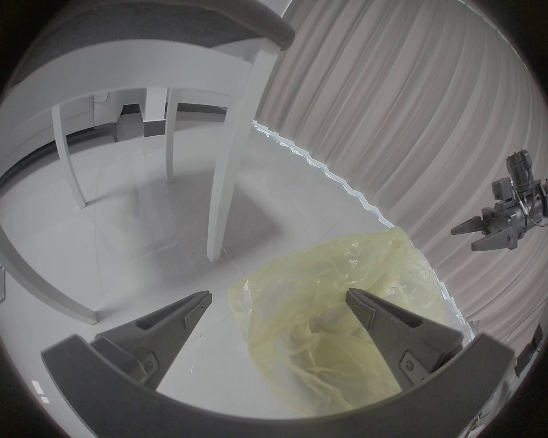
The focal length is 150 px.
From the viewpoint of this shot, is pixel (x=194, y=202) under 70 cm away? (yes/no)
Answer: Yes.
At what distance from the camera does pixel (x=249, y=249) appear? (in cm) No need to be exact. Leave out the unit.
Answer: 43
What's the 3D distance pixel (x=314, y=236) to pixel (x=249, y=249)? (in cm) No need to be exact. Leave out the unit.
Answer: 28
Tell me how far into the scene pixel (x=272, y=101) sits, measured from the camera. (in cm) No need to be exact. Leave out the unit.
Answer: 135
Estimate depth: pixel (x=394, y=128). (in cm) No need to be exact. Leave out the unit.
Answer: 78
Is pixel (x=374, y=200) in front of pixel (x=314, y=236), as seen from the camera? (yes/no)
Answer: No.
